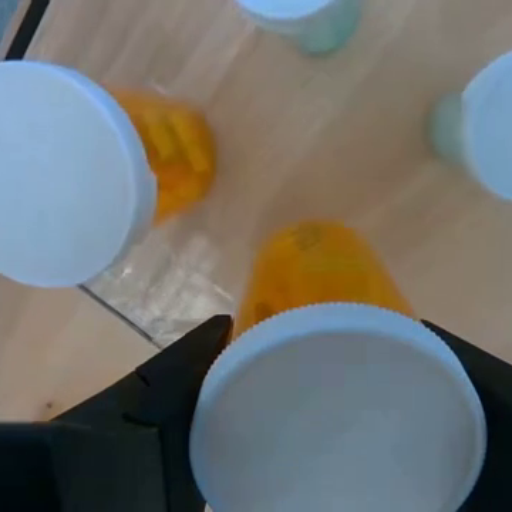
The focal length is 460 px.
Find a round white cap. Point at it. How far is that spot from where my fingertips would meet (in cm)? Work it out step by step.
Where the fingertips would meet: at (322, 340), depth ~ 11.0 cm
Round white cap: at (337, 427), depth ~ 6.5 cm
Forward = object depth - fingertip depth = 6.5 - 11.0 = -4.5 cm
Right of the fingertips ~ -0.2 cm
Down from the fingertips ~ 0.5 cm
Total distance = sqrt(forward**2 + right**2 + down**2) = sqrt((-4.5)**2 + (-0.2)**2 + 0.5**2) = 4.5 cm
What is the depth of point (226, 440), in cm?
6.6
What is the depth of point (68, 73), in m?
0.08
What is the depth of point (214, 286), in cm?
16.3
